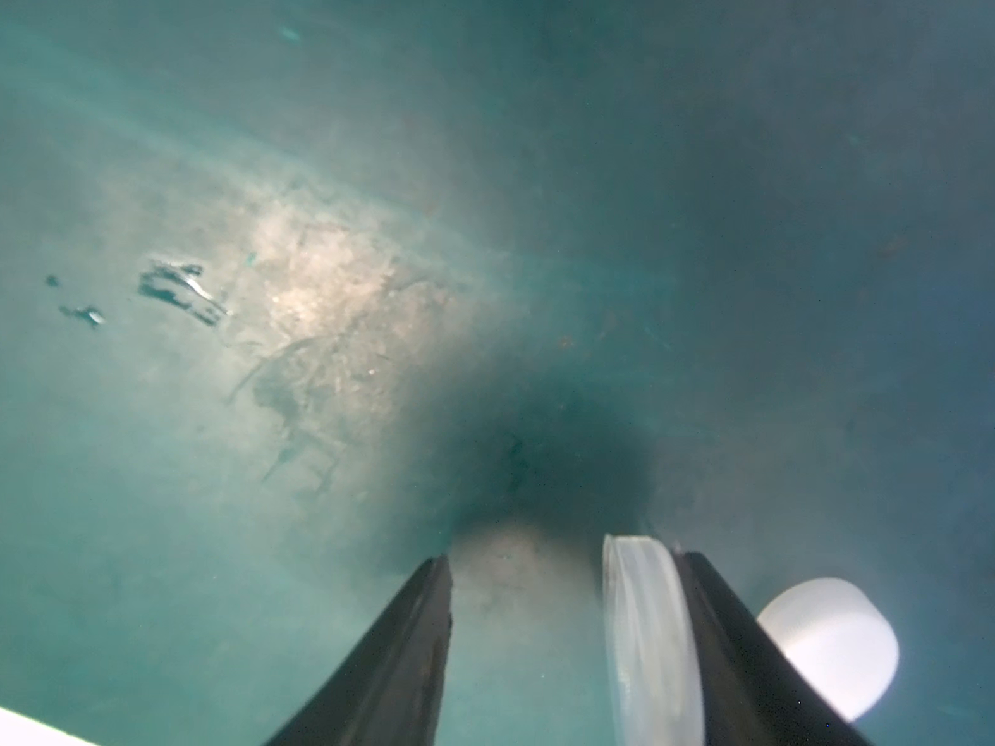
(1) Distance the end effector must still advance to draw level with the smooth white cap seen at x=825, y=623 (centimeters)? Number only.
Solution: 0.8
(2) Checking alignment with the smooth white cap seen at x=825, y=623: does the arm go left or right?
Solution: right
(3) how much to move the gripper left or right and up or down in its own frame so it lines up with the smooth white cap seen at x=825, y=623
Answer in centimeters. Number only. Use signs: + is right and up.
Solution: (7.1, -2.4)
